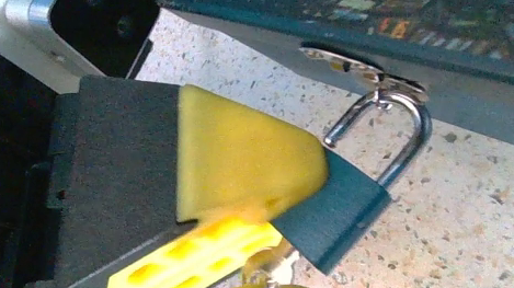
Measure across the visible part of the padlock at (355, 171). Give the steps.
Physical span ≈ 4.5 cm
Edges: (303, 256), (404, 93)
Apparent span = √((404 − 303)² + (256 − 93)²) = 192 px
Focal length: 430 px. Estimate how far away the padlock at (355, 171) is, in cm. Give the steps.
Depth = focal length × physical span / apparent span = 430 × 4.5 / 192 = 10.1 cm
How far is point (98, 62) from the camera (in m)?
0.155
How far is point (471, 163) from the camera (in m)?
0.134
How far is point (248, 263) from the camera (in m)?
0.120
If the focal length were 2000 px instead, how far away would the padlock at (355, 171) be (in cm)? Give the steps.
Depth = focal length × physical span / apparent span = 2000 × 4.5 / 192 = 46.9 cm
